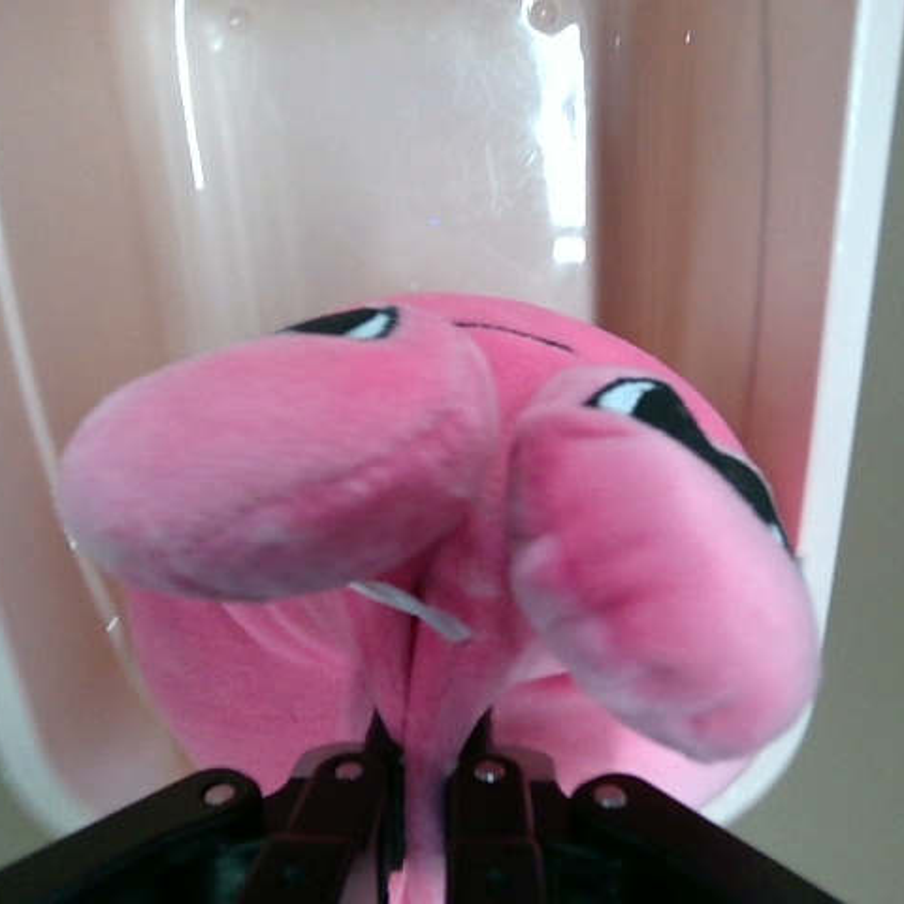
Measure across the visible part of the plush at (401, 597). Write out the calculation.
Actual span ≈ 15.2 cm
Edge pixels: (149, 689), (756, 469)
Span in the image = √((756 - 149)² + (689 - 469)²) = 646 px
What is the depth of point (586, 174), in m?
0.30
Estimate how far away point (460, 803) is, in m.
0.11
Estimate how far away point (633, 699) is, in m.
0.15
